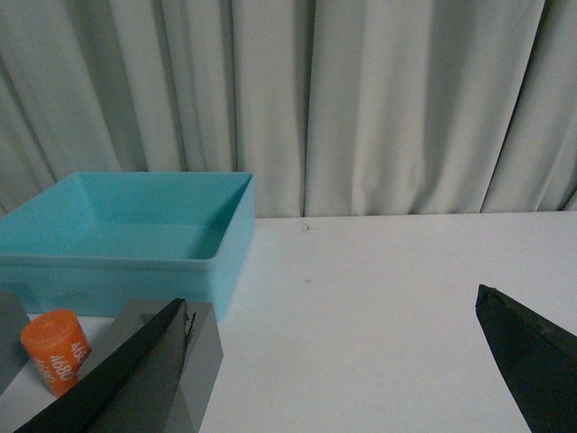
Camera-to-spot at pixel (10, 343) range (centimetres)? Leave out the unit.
37.4

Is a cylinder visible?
Yes.

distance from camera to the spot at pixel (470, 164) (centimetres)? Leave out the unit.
59.3

